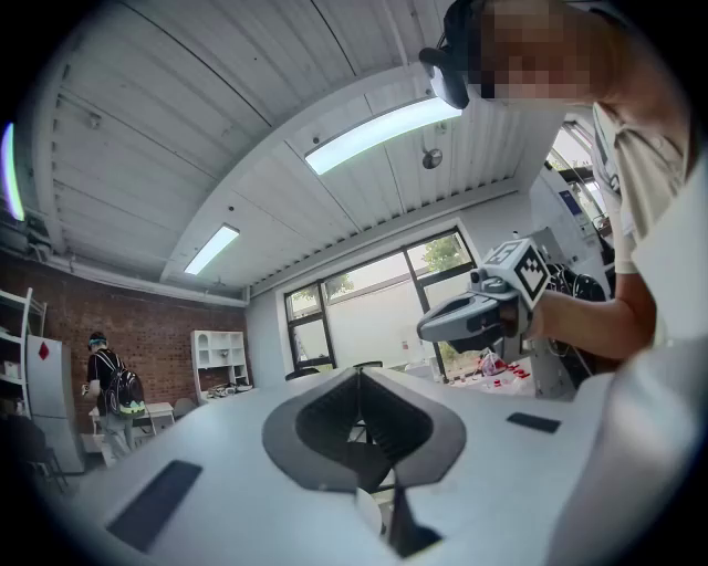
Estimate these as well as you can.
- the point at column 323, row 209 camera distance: 202.4 centimetres.
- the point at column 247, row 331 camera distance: 348.3 centimetres.
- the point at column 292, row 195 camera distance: 168.5 centimetres.
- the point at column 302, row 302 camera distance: 345.8 centimetres.
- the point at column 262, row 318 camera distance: 334.7 centimetres.
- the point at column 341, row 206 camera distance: 203.9 centimetres.
